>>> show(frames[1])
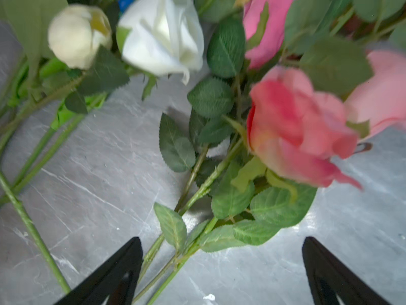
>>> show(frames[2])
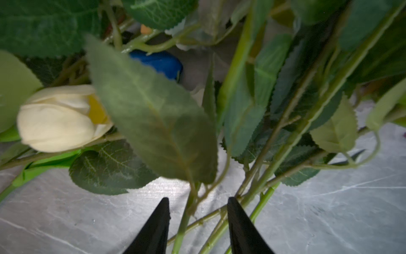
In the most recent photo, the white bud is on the left.
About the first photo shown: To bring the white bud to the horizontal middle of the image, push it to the right.
